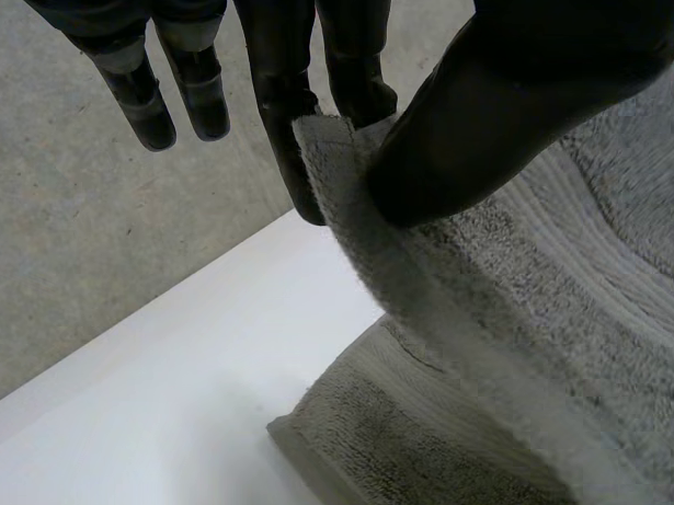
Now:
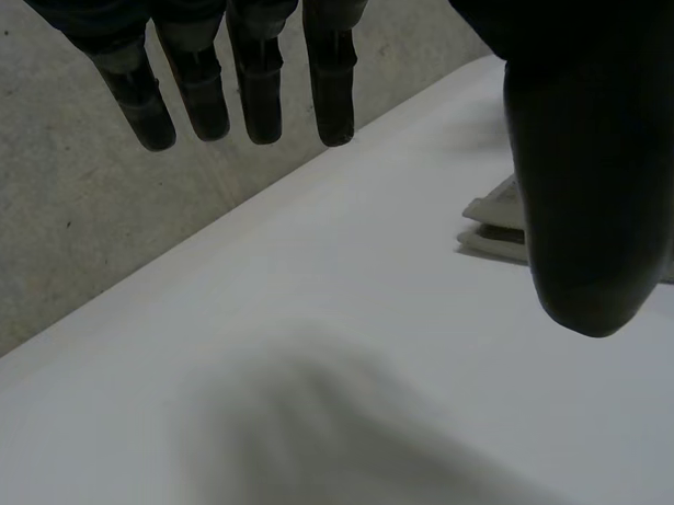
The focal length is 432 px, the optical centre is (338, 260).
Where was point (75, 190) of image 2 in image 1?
[135, 199]
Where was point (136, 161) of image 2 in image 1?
[191, 172]
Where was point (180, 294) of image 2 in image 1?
[240, 301]
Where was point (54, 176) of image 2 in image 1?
[117, 186]
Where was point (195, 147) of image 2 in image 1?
[245, 158]
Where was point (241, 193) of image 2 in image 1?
[286, 202]
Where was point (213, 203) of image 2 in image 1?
[260, 212]
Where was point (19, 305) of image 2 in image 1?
[82, 307]
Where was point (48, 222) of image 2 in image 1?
[111, 230]
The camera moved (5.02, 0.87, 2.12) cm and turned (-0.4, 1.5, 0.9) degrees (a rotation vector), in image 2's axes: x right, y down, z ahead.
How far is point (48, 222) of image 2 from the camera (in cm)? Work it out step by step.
Match in image 1: (111, 230)
Lens distortion: small
Corrected for the turn = (111, 230) rotated by (0.4, -1.5, -0.9) degrees = (96, 230)
Disparity in x = 96 - 48 = 48 px
Pixels from centre = 96 - 338 = -242 px
Depth = (focal length * move right - pixels from centre * move ahead) / disparity = (432 * 5.02 - (-242) * 2.12) / 48 = (2168.64 - (-513.04)) / 48 = 2681.68 / 48 = 55.9 cm
